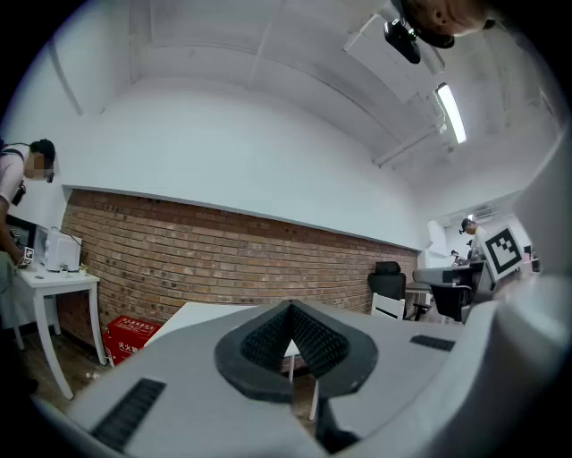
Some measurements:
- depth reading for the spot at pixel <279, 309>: 92 mm.
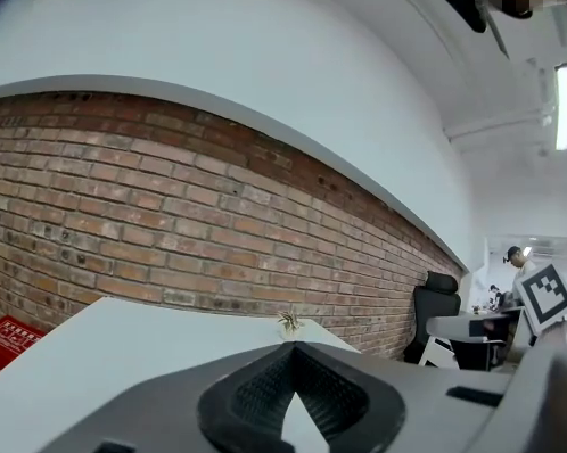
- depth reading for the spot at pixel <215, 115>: 586 mm.
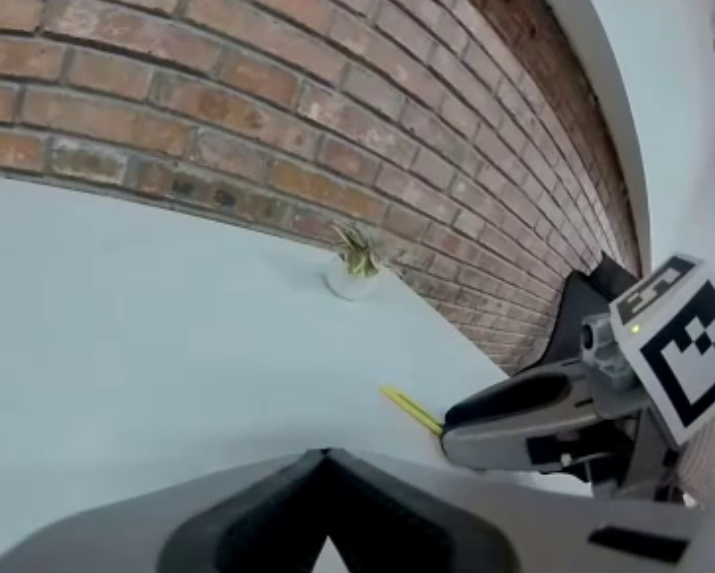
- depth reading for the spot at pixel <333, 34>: 351 mm.
